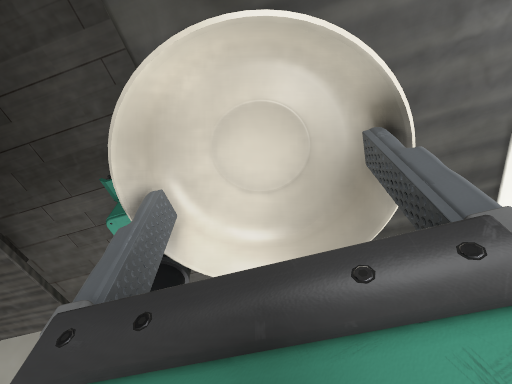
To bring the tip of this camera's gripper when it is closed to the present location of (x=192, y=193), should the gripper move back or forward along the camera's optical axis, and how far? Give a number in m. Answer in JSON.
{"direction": "forward", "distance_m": 0.032}

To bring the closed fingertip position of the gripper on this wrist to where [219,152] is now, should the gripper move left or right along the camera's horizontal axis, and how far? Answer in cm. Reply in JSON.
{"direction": "left", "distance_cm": 2.7}

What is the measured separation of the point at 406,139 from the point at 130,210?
14.2 cm

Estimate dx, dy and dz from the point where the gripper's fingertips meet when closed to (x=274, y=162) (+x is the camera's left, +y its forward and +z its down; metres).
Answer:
(-0.009, 0.030, -0.011)

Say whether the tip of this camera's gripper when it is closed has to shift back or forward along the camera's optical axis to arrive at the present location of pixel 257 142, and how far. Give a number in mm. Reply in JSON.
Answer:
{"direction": "forward", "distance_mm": 22}

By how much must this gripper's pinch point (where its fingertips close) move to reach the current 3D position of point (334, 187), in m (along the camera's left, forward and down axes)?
(-0.048, 0.030, 0.005)

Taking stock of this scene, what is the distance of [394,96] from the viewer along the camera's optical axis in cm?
11.8

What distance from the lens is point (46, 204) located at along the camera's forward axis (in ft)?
4.16

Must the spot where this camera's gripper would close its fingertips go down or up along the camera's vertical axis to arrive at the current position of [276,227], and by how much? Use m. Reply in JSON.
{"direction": "down", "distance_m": 0.034}

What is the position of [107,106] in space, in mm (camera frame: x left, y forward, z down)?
(554, 1038, -319)

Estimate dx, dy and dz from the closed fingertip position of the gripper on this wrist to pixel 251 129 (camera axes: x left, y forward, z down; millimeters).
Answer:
(6, 18, -30)

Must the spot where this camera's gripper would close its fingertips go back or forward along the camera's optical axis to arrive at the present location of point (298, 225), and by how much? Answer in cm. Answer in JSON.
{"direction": "forward", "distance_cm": 4.3}

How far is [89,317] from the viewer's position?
71 millimetres

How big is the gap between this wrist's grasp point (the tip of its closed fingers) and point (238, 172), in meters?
0.04

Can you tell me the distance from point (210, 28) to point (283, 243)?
0.450 ft

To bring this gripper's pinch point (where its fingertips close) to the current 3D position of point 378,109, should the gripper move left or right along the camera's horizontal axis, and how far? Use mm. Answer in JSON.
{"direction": "right", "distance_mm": 56}

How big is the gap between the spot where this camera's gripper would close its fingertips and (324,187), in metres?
0.05

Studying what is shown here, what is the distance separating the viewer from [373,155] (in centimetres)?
12.9

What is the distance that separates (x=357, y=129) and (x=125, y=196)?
132 millimetres

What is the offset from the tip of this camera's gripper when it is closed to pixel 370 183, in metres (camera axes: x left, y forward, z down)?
(-0.064, 0.010, 0.003)
